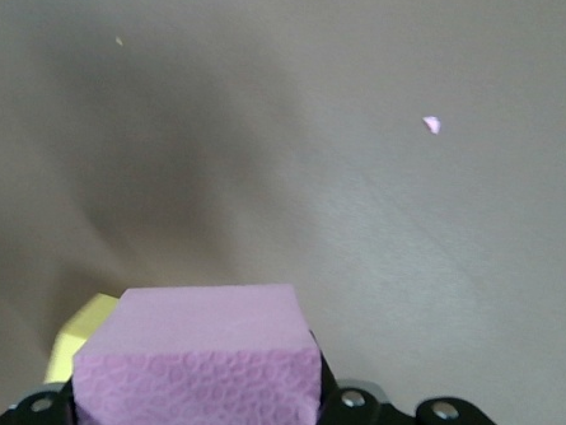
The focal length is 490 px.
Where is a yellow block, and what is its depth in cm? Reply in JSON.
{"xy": [61, 358], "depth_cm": 24.3}
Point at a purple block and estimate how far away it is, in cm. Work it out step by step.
Position in the image: (196, 379)
Opposite edges: (74, 378), (319, 378)
Span in pixels = 319 − 74 = 245 px
Physical span ≈ 5.8 cm
Depth = focal length × physical span ÷ span in pixels = 490 × 5.8 ÷ 245 = 11.6 cm
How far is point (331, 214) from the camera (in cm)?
28.9
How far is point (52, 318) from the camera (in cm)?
30.3
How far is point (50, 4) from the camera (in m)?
0.287
